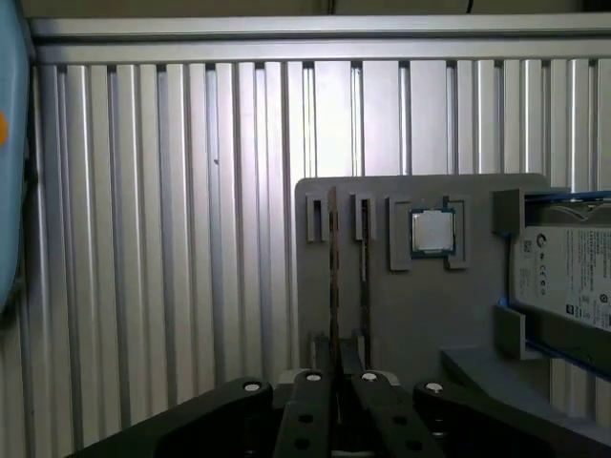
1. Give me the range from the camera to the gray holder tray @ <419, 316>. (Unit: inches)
Approximately 12.1 inches.
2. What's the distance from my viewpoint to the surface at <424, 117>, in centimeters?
I'd estimate 30.6 centimeters.
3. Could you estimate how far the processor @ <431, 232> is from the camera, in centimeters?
Close to 29.2 centimeters.
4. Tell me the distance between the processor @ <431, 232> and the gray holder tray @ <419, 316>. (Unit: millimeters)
About 70 millimeters apart.
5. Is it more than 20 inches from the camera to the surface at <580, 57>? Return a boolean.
False
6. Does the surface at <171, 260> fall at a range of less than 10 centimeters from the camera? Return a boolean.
False
